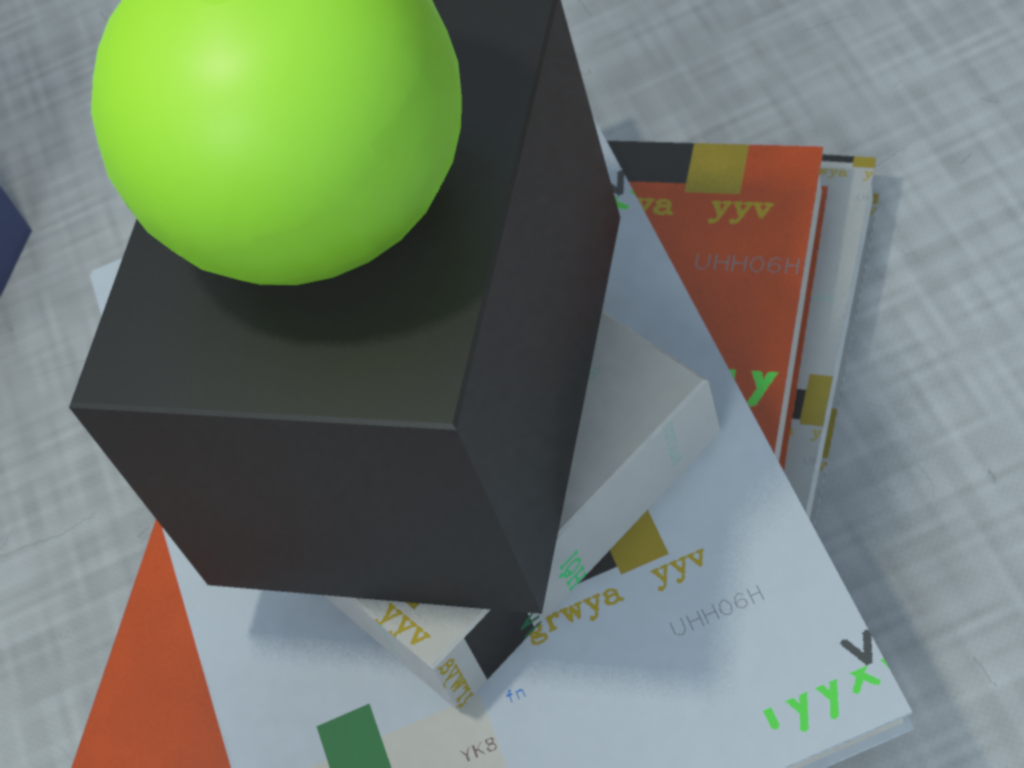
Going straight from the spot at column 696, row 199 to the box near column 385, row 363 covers seventeen centimetres.
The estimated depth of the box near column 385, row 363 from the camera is thirty-five centimetres.
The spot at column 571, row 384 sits forty-two centimetres from the camera.
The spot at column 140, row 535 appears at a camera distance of fifty-three centimetres.
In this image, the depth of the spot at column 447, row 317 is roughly thirty-six centimetres.
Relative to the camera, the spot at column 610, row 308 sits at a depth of forty-eight centimetres.
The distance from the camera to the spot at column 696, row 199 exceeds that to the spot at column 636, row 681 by eight centimetres.
